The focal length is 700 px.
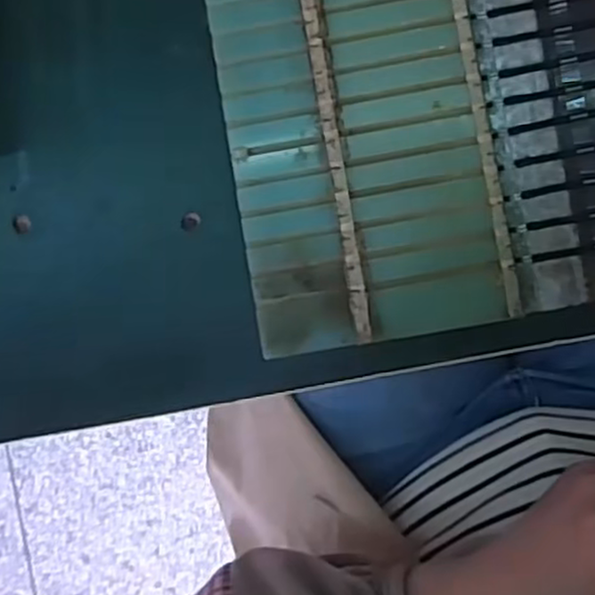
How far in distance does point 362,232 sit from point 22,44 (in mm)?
160

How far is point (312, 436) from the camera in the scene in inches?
17.19

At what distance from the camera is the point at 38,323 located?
310 mm

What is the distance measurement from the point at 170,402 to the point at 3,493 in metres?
0.982

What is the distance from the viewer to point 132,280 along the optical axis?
0.988 feet

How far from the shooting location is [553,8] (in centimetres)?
24.5

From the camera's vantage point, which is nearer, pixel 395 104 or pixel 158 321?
pixel 395 104

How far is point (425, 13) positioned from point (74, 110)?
148mm

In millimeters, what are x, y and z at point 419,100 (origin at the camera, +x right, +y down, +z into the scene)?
(47, -76, 259)

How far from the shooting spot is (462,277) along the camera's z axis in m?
0.265

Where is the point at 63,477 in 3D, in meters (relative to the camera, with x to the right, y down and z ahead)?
(-0.327, 0.249, 1.161)

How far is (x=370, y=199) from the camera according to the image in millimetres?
268

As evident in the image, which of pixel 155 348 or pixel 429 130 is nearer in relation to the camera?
pixel 429 130

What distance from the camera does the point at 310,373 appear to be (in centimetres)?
28.7

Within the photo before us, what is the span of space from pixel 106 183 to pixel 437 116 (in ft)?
0.453

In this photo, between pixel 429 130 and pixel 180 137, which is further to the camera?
pixel 180 137

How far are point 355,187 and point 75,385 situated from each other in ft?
0.453

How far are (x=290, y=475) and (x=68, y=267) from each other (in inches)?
7.90

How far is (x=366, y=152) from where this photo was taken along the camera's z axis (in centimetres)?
26.5

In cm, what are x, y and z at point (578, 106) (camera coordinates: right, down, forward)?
(10.8, -7.3, 25.0)

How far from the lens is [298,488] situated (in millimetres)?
439
